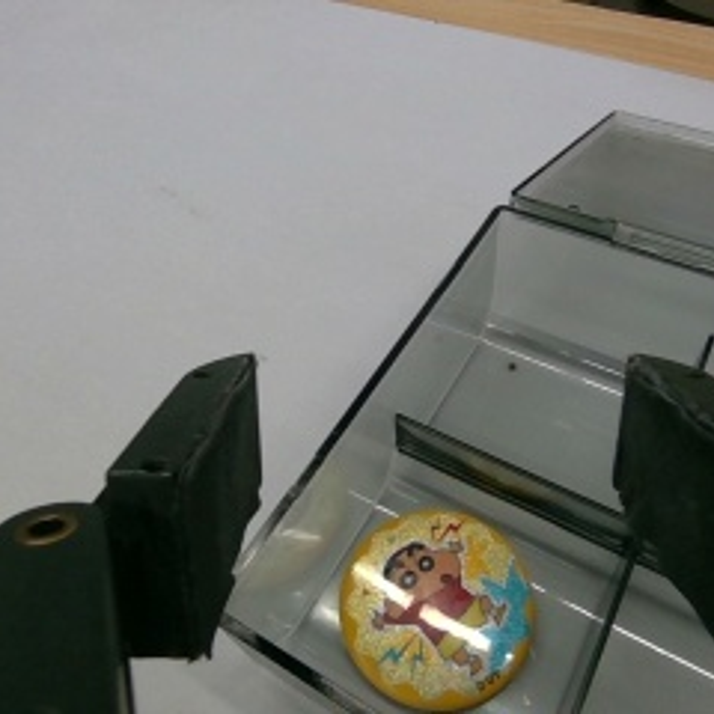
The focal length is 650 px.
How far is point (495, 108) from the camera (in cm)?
27.8
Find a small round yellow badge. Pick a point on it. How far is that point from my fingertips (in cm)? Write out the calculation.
Where the fingertips would meet: pixel (433, 406), depth ~ 11.2 cm
Small round yellow badge: pixel (438, 617), depth ~ 13.9 cm
Forward = object depth - fingertip depth = 13.9 - 11.2 = 2.7 cm
Right of the fingertips ~ 0.3 cm
Down from the fingertips ~ 4.8 cm
Straight-line distance = sqrt(forward**2 + right**2 + down**2) = sqrt(2.7**2 + 0.3**2 + 4.8**2) = 5.5 cm
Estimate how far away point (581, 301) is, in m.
0.18
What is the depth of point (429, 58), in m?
0.31
